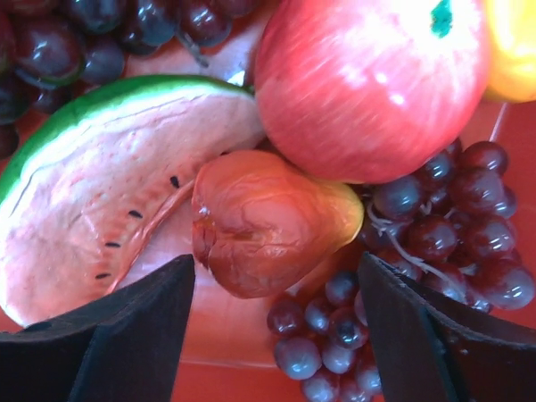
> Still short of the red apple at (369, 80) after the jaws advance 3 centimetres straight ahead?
no
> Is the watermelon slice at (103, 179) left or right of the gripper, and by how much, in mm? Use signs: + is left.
65
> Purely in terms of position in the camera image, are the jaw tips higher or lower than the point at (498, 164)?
lower
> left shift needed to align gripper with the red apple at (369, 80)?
no
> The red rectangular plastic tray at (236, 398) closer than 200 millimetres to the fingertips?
yes
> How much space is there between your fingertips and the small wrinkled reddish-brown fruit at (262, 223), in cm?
3.3
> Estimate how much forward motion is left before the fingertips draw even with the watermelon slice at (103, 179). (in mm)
14
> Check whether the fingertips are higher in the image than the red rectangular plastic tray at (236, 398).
yes
